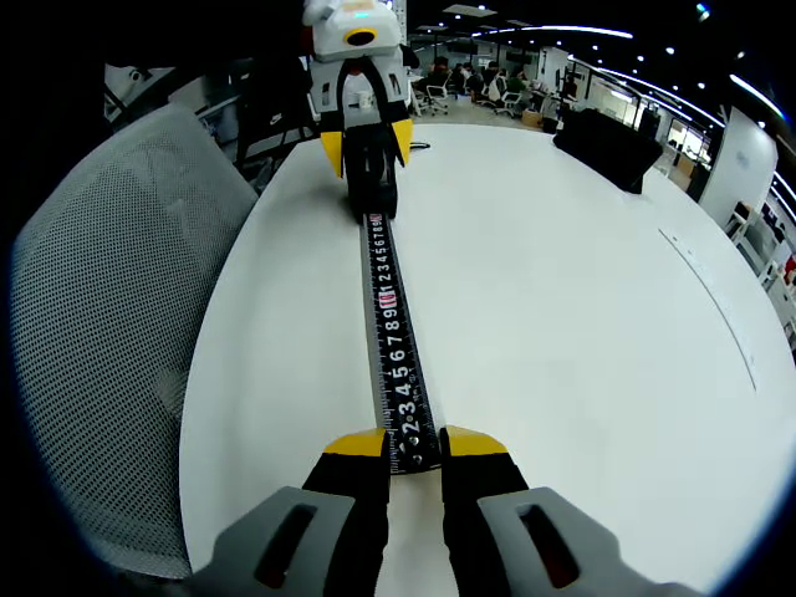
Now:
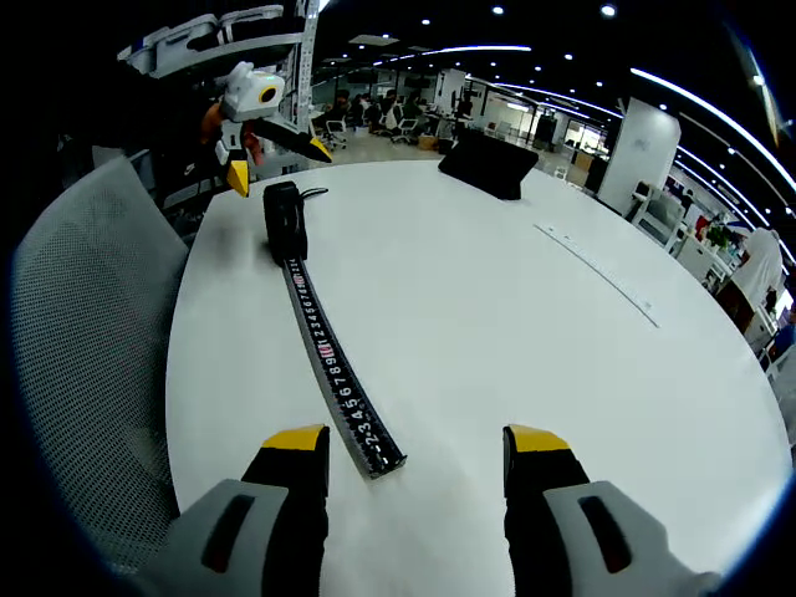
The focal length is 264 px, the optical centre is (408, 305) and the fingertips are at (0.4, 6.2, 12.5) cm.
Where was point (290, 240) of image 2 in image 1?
[373, 192]
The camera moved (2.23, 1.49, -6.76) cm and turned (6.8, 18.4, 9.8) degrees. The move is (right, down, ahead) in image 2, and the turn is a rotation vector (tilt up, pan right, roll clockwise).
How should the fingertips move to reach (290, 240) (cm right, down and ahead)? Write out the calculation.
Same point in image 1: (373, 192)
Lens distortion: too large to triangulate
Depth by eye ~ 26.9 cm
Right of the camera ~ -13.2 cm
Down from the camera ~ -7.3 cm
From the fingertips = (right, down, depth) - fingertips = (-13.2, -7.3, 26.9) - (0.4, 6.2, 12.5) = (-13.6, -13.5, 14.4) cm
Would the fingertips close on that exact spot? no
